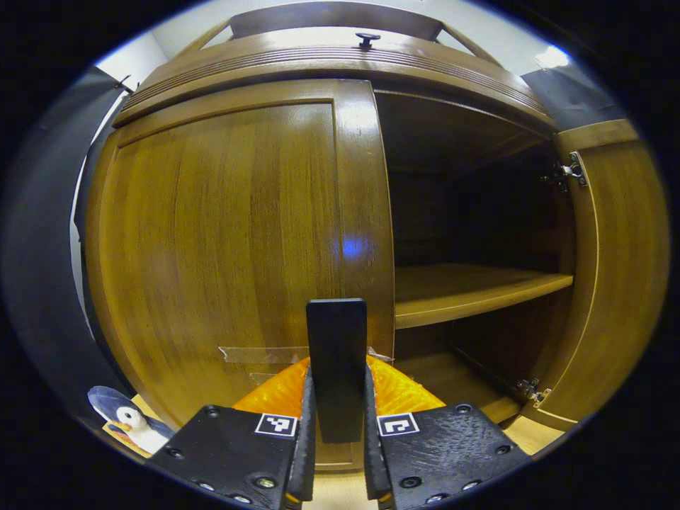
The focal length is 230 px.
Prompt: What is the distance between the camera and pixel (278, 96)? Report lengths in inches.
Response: roughly 4.8 inches

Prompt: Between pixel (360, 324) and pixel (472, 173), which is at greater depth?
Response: pixel (472, 173)

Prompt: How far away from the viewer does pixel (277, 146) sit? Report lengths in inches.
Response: roughly 5.0 inches

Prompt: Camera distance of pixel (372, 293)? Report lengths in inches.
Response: roughly 5.4 inches

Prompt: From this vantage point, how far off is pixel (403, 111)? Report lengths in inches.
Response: roughly 6.9 inches

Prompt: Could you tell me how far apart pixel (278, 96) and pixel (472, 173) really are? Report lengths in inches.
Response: roughly 14.7 inches

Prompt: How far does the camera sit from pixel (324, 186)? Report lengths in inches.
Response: roughly 5.2 inches

